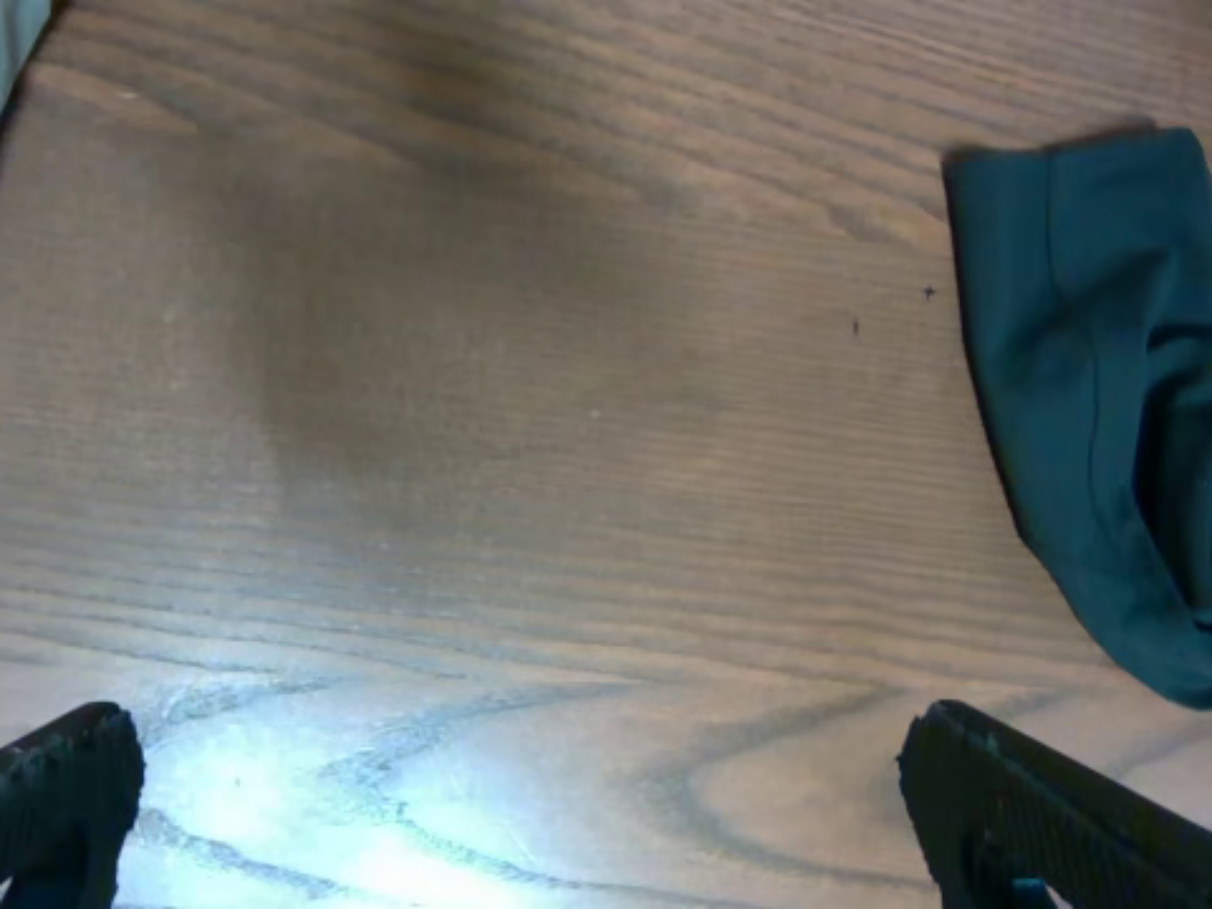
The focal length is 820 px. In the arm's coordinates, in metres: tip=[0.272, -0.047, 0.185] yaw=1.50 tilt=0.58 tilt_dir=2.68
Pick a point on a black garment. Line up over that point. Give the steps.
Black garment: pixel (1084, 218)
Where the gripper would land: (388, 591)
Error right in the image ≈ 0.293 m
Error up in the image ≈ 0.156 m
Image right, in the arm's axes = (cos(yaw), sin(yaw)) = (cos(1.50), sin(1.50)) = (0.071, 0.997)
Image up, in the arm's axes = (-sin(yaw), cos(yaw)) = (-0.997, 0.071)
Move = error right × image right + error up × image up = 0.293 × (0.071, 0.997) + 0.156 × (-0.997, 0.071) = (-0.135, 0.303) m
New position = tip + move = (0.272, -0.047) + (-0.135, 0.303) = (0.137, 0.256) m
Length of the move = √((-0.135)² + 0.303²) = 0.332 m
Already lined up (within 0.02 m)? 0.332 ≥ 0.02, so no
